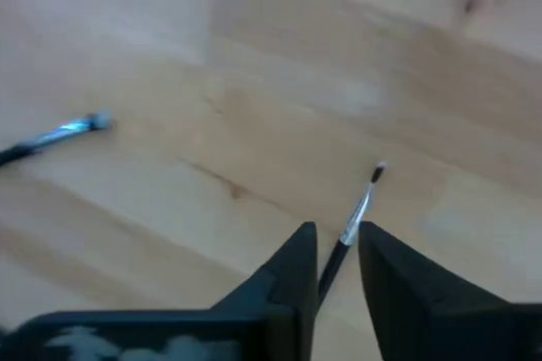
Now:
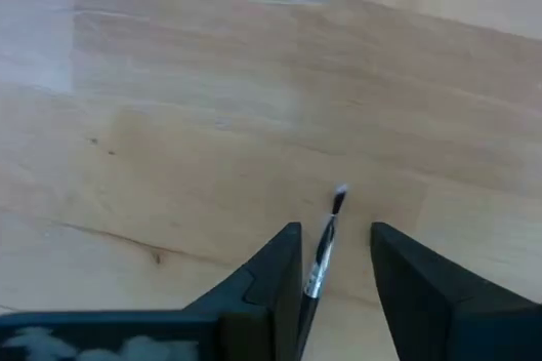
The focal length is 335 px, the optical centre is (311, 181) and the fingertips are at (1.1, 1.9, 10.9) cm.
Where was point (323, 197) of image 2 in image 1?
[367, 169]
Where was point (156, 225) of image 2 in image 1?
[239, 169]
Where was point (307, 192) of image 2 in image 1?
[356, 163]
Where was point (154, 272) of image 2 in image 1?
[231, 205]
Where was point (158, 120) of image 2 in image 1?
[257, 93]
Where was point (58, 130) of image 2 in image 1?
[186, 90]
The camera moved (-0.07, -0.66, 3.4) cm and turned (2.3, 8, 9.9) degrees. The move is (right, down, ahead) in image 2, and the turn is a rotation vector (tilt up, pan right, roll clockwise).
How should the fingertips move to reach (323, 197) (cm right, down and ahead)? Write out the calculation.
Match in image 1: (367, 169)
Lens distortion: small
With the camera's turn undone = (367, 169) rotated by (-2.3, -8, -9.9) degrees = (318, 177)
Disparity in y = 177 - 197 = -20 px
Pixels from centre = 177 - 181 = -4 px
Depth = (focal length × move down - pixels from centre × move ahead) / disparity = (335 × (-0.66) - (-4) × 3.4) / (-20) = (-221.1 - (-13.6)) / (-20) = -207.5 / (-20) = 10.4 cm
Right of the camera = (x - centre x) × depth / focal length = (323 - 311) × 10.4 / 335 = 0.4 cm
Down from the camera = (y - centre y) × depth / focal length = (197 - 181) × 10.4 / 335 = 0.5 cm
From the fingertips = (right, down, depth) - fingertips = (0.4, 0.5, 10.4) - (1.1, 1.9, 10.9) = (-0.7, -1.4, -0.5) cm
Is that point where the fingertips would close? maybe
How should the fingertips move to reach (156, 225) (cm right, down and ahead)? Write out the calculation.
Match in image 1: (239, 169)
Lens distortion: small
With the camera's turn undone = (239, 169) rotated by (-2.3, -8, -9.9) degrees = (189, 199)
Disparity in x = 189 - 156 = 33 px
Pixels from centre = 189 - 311 = -122 px
Depth = (focal length × move right - pixels from centre × move ahead) / disparity = (335 × (-0.07) - (-122) × 3.4) / 33 = (-23.45 - (-414.8)) / 33 = 391.35 / 33 = 11.9 cm
Right of the camera = (x - centre x) × depth / focal length = (156 - 311) × 11.9 / 335 = -5.5 cm
Down from the camera = (y - centre y) × depth / focal length = (225 - 181) × 11.9 / 335 = 1.6 cm
From the fingertips = (right, down, depth) - fingertips = (-5.5, 1.6, 11.9) - (1.1, 1.9, 10.9) = (-6.6, -0.3, 1.0) cm
Is that point where the fingertips would close? no
